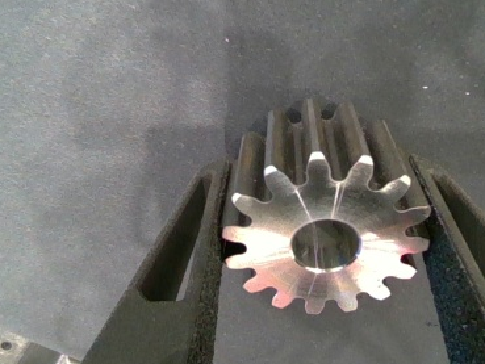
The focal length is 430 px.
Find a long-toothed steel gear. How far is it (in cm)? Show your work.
Location: (329, 237)
Edges: (311, 313), (350, 105)
Size in the image = √((350 − 311)² + (313 − 105)²) = 212 px
Actual size ≈ 5.5 cm
Distance from the camera = focal length × actual size ÷ size in the image = 430 × 5.5 ÷ 212 = 11.2 cm
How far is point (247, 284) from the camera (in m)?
0.109
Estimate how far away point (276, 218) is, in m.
0.096
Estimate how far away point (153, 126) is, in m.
0.130
